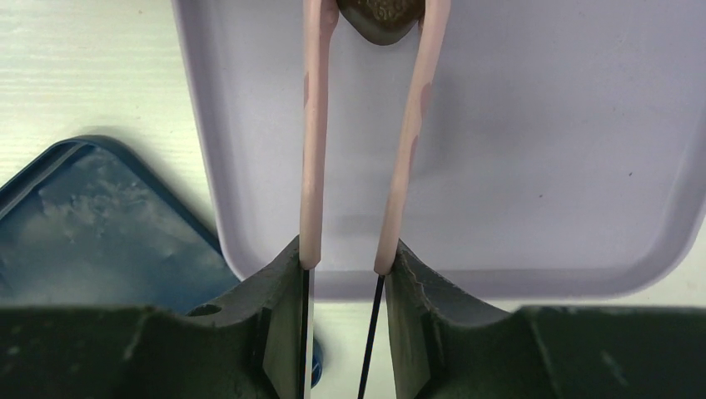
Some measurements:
Point (435, 120) appears at a camera distance of 16 centimetres.
Point (441, 353) and point (573, 220) sit about 15 centimetres from each other.
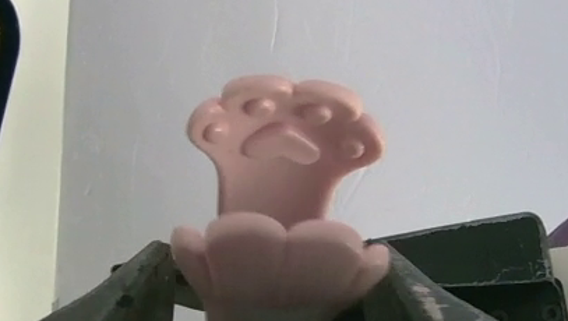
Point (177, 43) appears at a camera distance of 58 centimetres.
Point (369, 42) and point (177, 43) sit about 18 centimetres from each other.
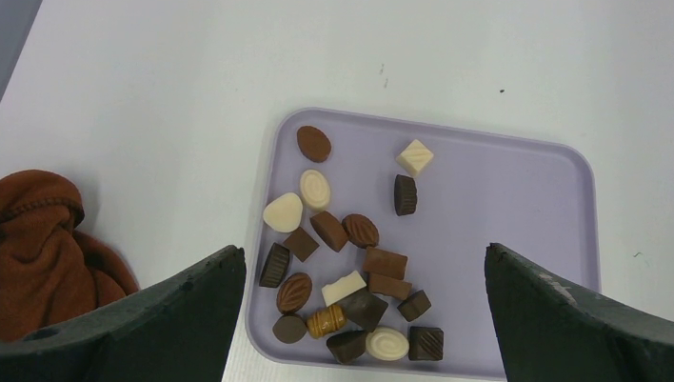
Point (317, 339) appears at a camera distance of 33 centimetres.
Point (70, 88) and point (635, 208) sit about 55 centimetres from each other.
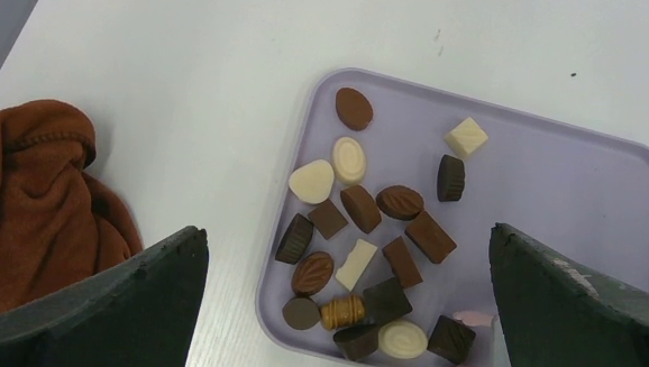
Point (556, 263) appears at a camera distance of 11 centimetres.
Point (158, 347) and point (200, 227) sit about 25 centimetres from each other.
